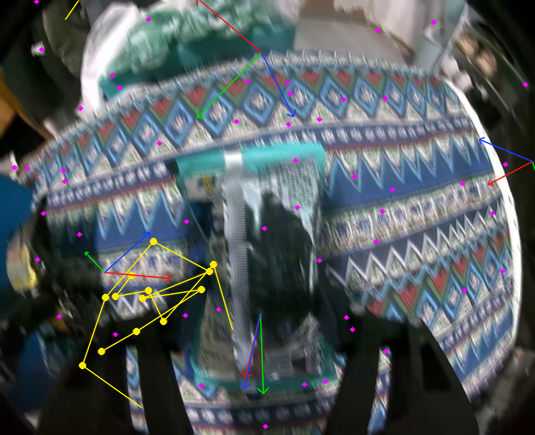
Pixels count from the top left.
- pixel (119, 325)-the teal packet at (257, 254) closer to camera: Pixel (119, 325)
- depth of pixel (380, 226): 14.0 cm
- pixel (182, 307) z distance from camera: 7.6 cm
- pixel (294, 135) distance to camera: 15.7 cm
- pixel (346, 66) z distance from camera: 15.9 cm
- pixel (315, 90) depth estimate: 16.0 cm
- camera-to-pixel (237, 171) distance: 10.9 cm
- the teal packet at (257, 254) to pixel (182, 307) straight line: 4.2 cm
